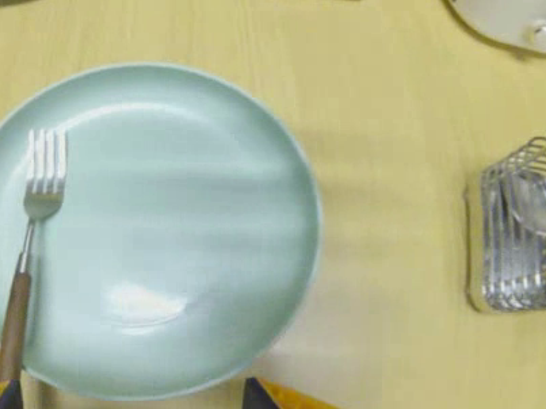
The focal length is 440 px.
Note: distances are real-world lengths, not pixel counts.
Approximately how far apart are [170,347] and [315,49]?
253 mm

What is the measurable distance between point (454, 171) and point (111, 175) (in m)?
0.23

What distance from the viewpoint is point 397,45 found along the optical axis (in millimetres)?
322

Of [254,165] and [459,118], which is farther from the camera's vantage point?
[459,118]

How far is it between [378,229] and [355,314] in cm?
6.0

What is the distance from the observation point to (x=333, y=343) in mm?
238

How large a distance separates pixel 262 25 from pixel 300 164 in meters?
0.15

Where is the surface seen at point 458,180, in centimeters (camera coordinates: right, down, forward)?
(13.4, -1.8, 28.8)

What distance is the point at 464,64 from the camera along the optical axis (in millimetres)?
326

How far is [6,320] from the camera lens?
18.0cm

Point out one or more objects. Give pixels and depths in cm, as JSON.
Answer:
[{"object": "round glossy plate", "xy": [176, 248], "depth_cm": 24.1}]

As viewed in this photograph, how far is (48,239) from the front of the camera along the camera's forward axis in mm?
231

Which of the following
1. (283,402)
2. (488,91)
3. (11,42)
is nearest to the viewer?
(283,402)

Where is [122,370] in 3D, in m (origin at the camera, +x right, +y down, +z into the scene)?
(-0.075, 0.103, 0.209)

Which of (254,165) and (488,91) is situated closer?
(254,165)

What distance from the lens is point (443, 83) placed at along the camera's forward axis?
0.32 metres

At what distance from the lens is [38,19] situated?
0.954ft

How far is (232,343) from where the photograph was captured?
22.1cm
